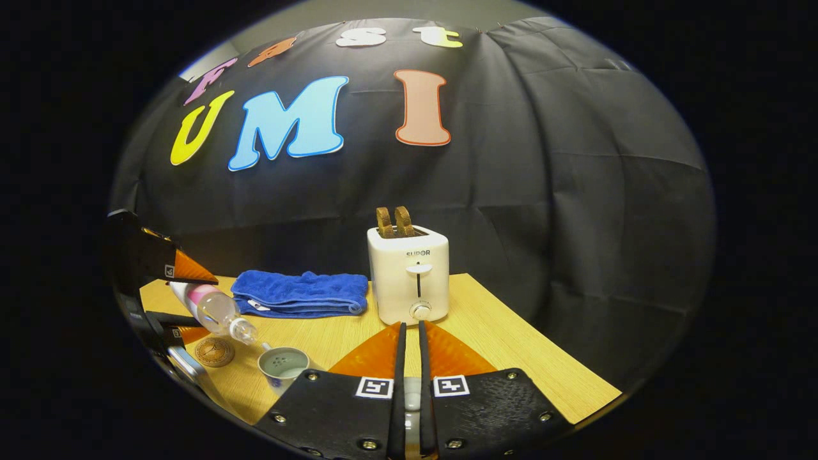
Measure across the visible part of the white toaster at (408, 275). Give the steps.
True size ≈ 12.3 cm
Opposite edges: (371, 278), (448, 272)
Size in the image = √((448 - 371)² + (278 - 272)²) = 77 px
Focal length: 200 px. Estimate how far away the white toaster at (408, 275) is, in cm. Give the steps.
Depth = focal length × true size / size in the image = 200 × 12.3 / 77 = 31.9 cm
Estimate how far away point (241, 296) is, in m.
0.325
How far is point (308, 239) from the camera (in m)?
0.487
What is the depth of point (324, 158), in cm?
45.4
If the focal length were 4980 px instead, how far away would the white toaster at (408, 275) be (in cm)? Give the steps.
Depth = focal length × true size / size in the image = 4980 × 12.3 / 77 = 795.5 cm
